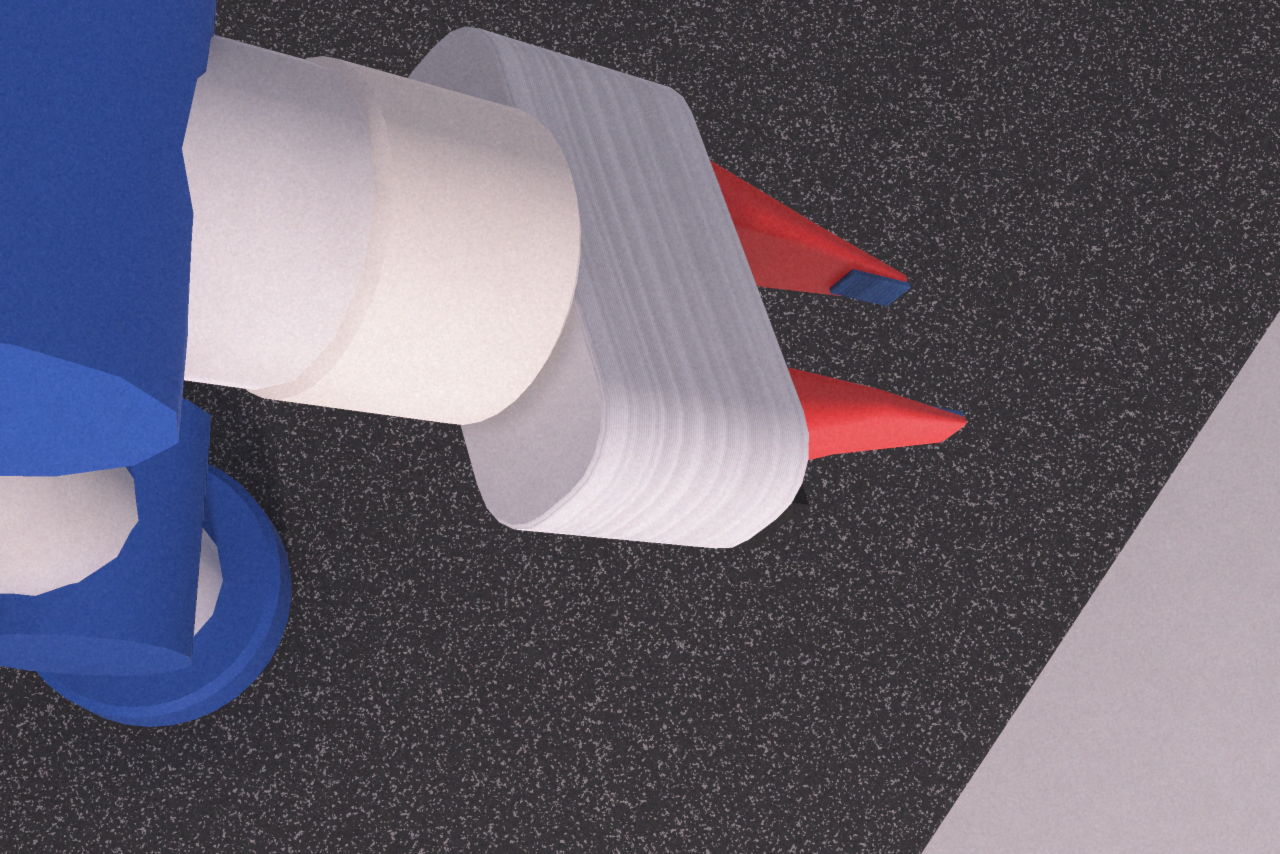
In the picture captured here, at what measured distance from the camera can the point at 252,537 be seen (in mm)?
852

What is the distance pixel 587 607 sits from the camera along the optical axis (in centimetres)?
87.7

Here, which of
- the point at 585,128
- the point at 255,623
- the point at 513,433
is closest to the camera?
the point at 513,433

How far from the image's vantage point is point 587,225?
17.11 inches

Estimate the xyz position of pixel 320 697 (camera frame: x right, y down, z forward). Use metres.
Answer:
(-0.143, 0.121, 0.866)

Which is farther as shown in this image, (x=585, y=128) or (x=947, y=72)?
(x=947, y=72)

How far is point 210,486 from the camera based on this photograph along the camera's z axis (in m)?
0.86

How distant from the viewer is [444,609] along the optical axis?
34.54 inches

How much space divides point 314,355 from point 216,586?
47.2 cm

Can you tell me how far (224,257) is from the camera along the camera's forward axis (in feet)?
1.19

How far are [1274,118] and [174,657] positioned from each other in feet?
1.90

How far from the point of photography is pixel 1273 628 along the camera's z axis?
5.837 feet

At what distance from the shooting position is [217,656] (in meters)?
0.84

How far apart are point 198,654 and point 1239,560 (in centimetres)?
121.7

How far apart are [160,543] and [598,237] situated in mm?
357

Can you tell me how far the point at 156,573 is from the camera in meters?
0.73

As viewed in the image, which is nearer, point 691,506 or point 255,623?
point 691,506

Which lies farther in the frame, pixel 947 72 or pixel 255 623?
pixel 947 72

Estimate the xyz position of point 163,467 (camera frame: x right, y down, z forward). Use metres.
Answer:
(-0.182, 0.015, 0.742)

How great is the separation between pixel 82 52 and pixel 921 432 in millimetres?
264

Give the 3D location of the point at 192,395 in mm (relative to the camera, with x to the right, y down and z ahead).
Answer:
(-209, -15, 908)

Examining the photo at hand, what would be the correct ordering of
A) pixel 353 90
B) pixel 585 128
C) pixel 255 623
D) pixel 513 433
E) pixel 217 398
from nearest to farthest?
pixel 353 90, pixel 513 433, pixel 585 128, pixel 255 623, pixel 217 398

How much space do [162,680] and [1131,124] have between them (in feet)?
1.72
